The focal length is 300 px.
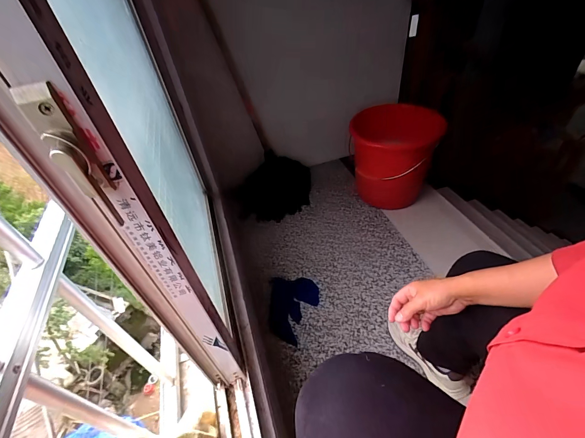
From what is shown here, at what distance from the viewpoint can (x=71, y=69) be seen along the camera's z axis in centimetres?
20.1

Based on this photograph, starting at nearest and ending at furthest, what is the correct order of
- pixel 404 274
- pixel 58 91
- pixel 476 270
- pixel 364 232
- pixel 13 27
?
pixel 13 27
pixel 58 91
pixel 476 270
pixel 404 274
pixel 364 232

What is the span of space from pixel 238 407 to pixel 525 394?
47.6 centimetres

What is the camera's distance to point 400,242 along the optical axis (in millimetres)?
1202

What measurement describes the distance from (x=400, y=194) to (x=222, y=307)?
3.099 ft

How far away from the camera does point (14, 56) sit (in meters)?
0.176

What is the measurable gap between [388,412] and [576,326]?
0.162 meters

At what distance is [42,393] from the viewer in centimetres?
27.6

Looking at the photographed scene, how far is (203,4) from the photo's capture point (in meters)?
1.153

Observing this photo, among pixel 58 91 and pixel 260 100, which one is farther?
pixel 260 100

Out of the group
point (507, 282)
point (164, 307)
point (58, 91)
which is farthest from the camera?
point (507, 282)

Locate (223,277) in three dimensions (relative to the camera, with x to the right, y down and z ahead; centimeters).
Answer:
(-16.0, 13.6, 69.6)

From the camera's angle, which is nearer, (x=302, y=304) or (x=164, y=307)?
(x=164, y=307)

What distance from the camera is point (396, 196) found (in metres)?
1.301

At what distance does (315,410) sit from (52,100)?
1.087 feet

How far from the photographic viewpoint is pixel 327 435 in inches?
10.71

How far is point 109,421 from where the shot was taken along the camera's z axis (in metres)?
0.352

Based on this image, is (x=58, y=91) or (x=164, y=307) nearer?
(x=58, y=91)

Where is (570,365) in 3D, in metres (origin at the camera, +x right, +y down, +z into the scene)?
(0.158, 0.084, 0.170)

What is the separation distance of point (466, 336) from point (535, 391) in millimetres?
480

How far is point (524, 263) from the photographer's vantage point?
417 millimetres

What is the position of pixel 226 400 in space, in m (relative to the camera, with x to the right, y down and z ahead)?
(-0.119, 0.327, 0.539)

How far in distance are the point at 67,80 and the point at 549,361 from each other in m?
0.350
